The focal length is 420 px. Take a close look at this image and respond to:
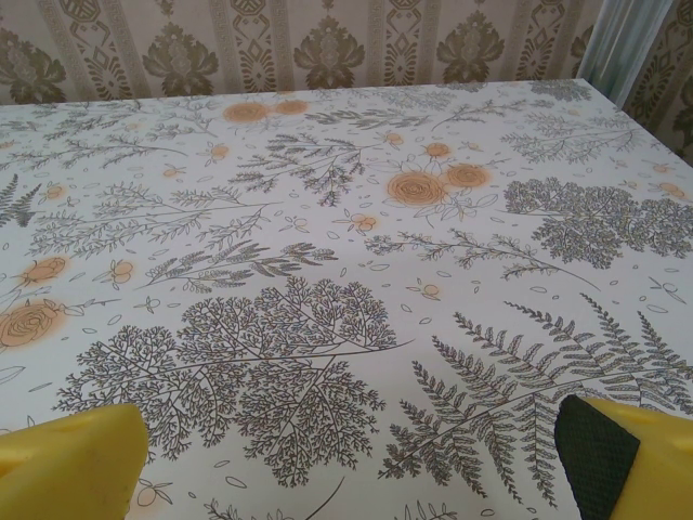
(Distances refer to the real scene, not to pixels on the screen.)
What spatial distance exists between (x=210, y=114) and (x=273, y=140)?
0.08 meters

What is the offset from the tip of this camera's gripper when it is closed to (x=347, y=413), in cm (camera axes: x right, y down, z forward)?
(-0.2, 3.1, 8.9)

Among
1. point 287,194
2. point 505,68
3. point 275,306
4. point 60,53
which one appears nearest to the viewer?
point 275,306

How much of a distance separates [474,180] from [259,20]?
0.809ft

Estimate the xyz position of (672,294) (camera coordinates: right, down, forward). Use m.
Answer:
(0.178, 0.019, 0.230)

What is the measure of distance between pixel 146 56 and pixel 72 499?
1.370ft

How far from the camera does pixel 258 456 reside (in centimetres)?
16.9

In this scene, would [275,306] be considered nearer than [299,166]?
Yes

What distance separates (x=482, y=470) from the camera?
16.5 cm

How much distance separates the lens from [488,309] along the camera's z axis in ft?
0.73

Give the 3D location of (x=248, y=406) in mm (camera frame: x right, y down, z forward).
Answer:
(-44, 64, 184)

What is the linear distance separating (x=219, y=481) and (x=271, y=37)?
1.220 ft

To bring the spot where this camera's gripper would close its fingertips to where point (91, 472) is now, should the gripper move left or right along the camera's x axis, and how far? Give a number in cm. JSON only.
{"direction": "left", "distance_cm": 4.7}

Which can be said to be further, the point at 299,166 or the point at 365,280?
the point at 299,166

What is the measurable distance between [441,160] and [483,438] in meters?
0.21

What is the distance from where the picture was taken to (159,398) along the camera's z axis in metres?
0.19

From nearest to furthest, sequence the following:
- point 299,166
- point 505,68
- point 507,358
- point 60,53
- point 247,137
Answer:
1. point 507,358
2. point 299,166
3. point 247,137
4. point 60,53
5. point 505,68

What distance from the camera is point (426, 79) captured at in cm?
43.6

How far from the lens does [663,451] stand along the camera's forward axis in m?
0.07

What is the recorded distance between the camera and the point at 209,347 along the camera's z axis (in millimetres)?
205

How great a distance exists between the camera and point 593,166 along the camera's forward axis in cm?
31.9

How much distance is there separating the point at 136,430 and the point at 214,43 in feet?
1.28

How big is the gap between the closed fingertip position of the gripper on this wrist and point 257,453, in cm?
9.6

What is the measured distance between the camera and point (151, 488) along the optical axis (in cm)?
16.0

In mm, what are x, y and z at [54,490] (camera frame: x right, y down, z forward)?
(-46, 36, 65)

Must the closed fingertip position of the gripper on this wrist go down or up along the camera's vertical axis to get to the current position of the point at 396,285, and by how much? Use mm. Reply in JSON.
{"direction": "up", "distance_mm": 21}

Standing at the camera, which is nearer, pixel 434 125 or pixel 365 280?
pixel 365 280
